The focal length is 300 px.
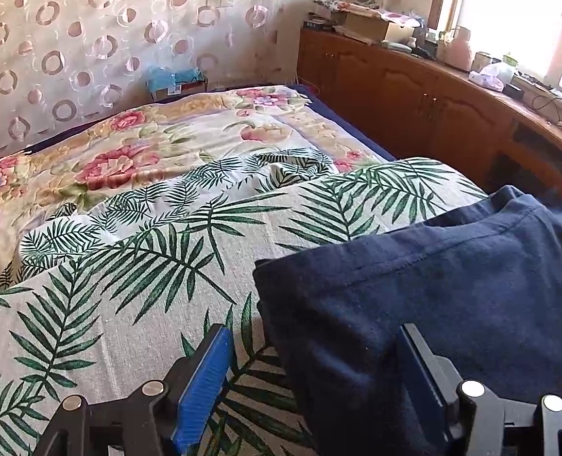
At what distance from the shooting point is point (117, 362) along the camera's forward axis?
12.9 centimetres

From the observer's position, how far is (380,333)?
0.11 metres

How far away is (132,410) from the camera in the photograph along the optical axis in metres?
0.06

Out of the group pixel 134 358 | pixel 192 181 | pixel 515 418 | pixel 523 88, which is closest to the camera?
pixel 515 418

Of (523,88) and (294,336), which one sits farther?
(523,88)

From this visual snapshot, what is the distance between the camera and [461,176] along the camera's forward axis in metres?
0.28

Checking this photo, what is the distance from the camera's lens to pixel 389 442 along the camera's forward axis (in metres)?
0.08

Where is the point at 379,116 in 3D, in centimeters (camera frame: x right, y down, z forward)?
(48.5, -58.0, 139.7)

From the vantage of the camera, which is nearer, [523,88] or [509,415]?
[509,415]

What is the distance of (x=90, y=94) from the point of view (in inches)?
51.83

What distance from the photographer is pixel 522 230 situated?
0.499 feet

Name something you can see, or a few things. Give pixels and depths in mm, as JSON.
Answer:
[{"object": "navy blue garment", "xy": [442, 303], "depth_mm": 122}, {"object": "palm-leaf print cloth", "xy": [126, 279], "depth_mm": 166}]

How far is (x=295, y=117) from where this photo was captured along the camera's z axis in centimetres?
101.1

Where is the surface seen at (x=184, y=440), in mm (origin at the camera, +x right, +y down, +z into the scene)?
(-28, 55, 62)

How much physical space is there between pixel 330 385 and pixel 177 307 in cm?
9.4

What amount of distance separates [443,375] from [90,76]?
185.6 centimetres

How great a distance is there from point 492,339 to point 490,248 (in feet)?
0.19

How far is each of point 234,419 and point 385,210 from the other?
0.18 meters
